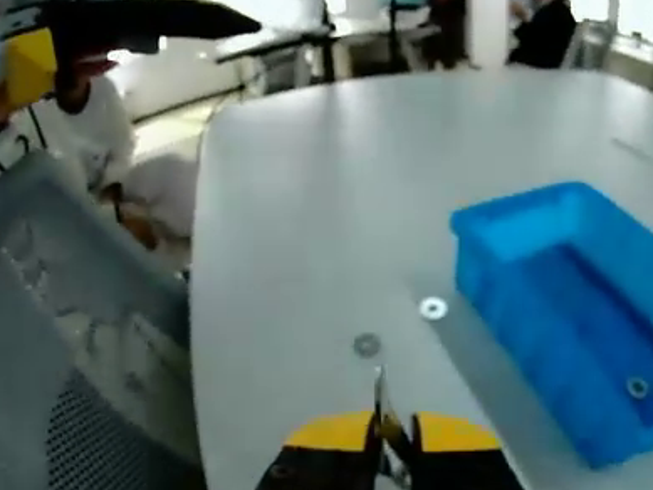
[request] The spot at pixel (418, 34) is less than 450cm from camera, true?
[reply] yep
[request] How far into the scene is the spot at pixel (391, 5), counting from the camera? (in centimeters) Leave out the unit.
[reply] 150.7
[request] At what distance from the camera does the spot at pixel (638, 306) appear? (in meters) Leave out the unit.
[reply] 0.165
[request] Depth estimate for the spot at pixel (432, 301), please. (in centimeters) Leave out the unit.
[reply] 21.9
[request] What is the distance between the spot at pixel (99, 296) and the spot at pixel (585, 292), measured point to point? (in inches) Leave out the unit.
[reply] 12.9
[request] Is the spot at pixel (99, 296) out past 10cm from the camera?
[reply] yep
